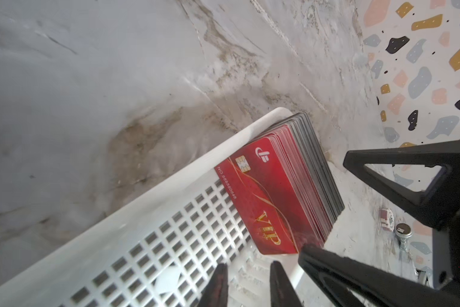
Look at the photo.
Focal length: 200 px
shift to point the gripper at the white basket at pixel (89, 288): left by 80mm, then down by 12mm
